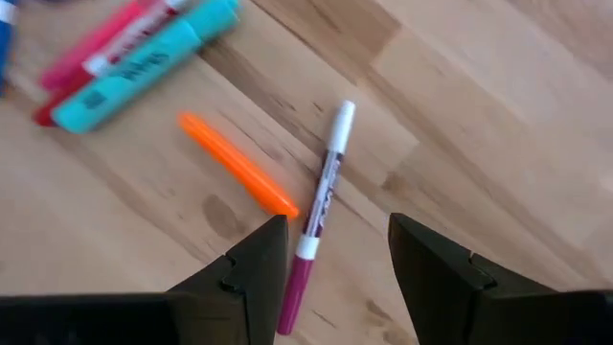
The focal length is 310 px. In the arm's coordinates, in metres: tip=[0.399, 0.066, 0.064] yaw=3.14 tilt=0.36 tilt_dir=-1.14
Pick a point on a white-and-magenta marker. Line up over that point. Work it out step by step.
White-and-magenta marker: pixel (321, 216)
Where the gripper would land: (349, 200)
Error right in the picture ≈ -0.015 m
Error up in the picture ≈ -0.008 m
Picture right, in the arm's axes = (cos(yaw), sin(yaw)) = (cos(3.14), sin(3.14)) = (-1.000, 0.002)
Picture up, in the arm's axes = (-sin(yaw), cos(yaw)) = (-0.002, -1.000)
Move = error right × picture right + error up × picture up = -0.015 × (-1.000, 0.002) + (-0.008) × (-0.002, -1.000) = (0.015, 0.008) m
Goal = tip + move = (0.399, 0.066) + (0.015, 0.008) = (0.414, 0.074) m
Distance to move = √(0.015² + 0.008²) = 0.017 m
Lined up already (within 0.02 m)? 0.017 < 0.02, so yes
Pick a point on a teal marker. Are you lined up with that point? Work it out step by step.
Teal marker: pixel (144, 65)
Where the gripper would land: (349, 200)
Error right in the picture ≈ -0.113 m
Error up in the picture ≈ 0.076 m
Picture right, in the arm's axes = (cos(yaw), sin(yaw)) = (cos(3.14), sin(3.14)) = (-1.000, 0.002)
Picture up, in the arm's axes = (-sin(yaw), cos(yaw)) = (-0.002, -1.000)
Move = error right × picture right + error up × picture up = -0.113 × (-1.000, 0.002) + 0.076 × (-0.002, -1.000) = (0.113, -0.076) m
Goal = tip + move = (0.399, 0.066) + (0.113, -0.076) = (0.512, -0.010) m
Distance to move = √(0.113² + (-0.076)²) = 0.136 m
Lined up (within 0.02 m)? 0.136 ≥ 0.02, so no
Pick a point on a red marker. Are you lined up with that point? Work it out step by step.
Red marker: pixel (68, 93)
Where the gripper would land: (349, 200)
Error right in the picture ≈ -0.167 m
Error up in the picture ≈ 0.064 m
Picture right, in the arm's axes = (cos(yaw), sin(yaw)) = (cos(3.14), sin(3.14)) = (-1.000, 0.002)
Picture up, in the arm's axes = (-sin(yaw), cos(yaw)) = (-0.002, -1.000)
Move = error right × picture right + error up × picture up = -0.167 × (-1.000, 0.002) + 0.064 × (-0.002, -1.000) = (0.167, -0.064) m
Goal = tip + move = (0.399, 0.066) + (0.167, -0.064) = (0.566, 0.002) m
Distance to move = √(0.167² + (-0.064)²) = 0.179 m
Lined up (within 0.02 m)? 0.179 ≥ 0.02, so no
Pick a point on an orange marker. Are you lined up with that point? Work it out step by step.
Orange marker: pixel (238, 164)
Where the gripper would land: (349, 200)
Error right in the picture ≈ -0.063 m
Error up in the picture ≈ 0.021 m
Picture right, in the arm's axes = (cos(yaw), sin(yaw)) = (cos(3.14), sin(3.14)) = (-1.000, 0.002)
Picture up, in the arm's axes = (-sin(yaw), cos(yaw)) = (-0.002, -1.000)
Move = error right × picture right + error up × picture up = -0.063 × (-1.000, 0.002) + 0.021 × (-0.002, -1.000) = (0.063, -0.021) m
Goal = tip + move = (0.399, 0.066) + (0.063, -0.021) = (0.462, 0.045) m
Distance to move = √(0.063² + (-0.021)²) = 0.066 m
Lined up (within 0.02 m)? 0.066 ≥ 0.02, so no
